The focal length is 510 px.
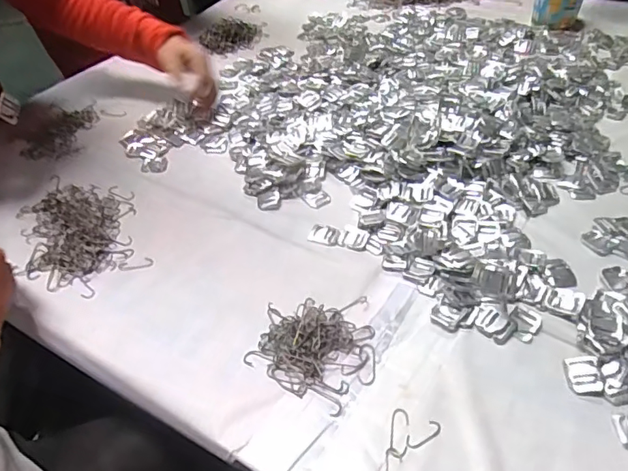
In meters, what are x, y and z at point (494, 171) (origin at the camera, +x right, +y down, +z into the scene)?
(0.239, -0.085, 0.665)

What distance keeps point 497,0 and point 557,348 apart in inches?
37.49

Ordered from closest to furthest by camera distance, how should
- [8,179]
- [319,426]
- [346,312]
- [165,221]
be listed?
1. [319,426]
2. [346,312]
3. [165,221]
4. [8,179]

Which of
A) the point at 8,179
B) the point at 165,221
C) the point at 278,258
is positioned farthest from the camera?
the point at 8,179

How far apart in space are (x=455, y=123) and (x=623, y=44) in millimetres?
503

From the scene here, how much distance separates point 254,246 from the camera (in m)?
0.621

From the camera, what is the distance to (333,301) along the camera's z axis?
0.550 m

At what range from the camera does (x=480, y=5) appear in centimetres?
115.5

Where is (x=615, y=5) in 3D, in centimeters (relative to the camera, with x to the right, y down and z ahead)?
(65.2, -49.7, 108.1)

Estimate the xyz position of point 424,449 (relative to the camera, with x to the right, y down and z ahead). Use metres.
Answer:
(0.095, 0.182, 0.431)

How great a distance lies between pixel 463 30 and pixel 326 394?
0.836 meters

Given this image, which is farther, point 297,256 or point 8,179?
point 8,179

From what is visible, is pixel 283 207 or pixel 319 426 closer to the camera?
pixel 319 426

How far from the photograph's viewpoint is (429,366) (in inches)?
19.10

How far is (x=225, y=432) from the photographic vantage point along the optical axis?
454 mm

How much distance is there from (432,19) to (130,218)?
785 mm

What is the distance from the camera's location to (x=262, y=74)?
95.7cm

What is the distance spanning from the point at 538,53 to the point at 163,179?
2.382 feet

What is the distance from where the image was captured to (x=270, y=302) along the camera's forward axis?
1.805 feet

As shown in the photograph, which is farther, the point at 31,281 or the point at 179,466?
the point at 31,281

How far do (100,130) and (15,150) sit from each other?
5.20 inches

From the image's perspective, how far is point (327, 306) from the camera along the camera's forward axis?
0.544m

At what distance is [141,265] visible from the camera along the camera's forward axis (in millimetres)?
618
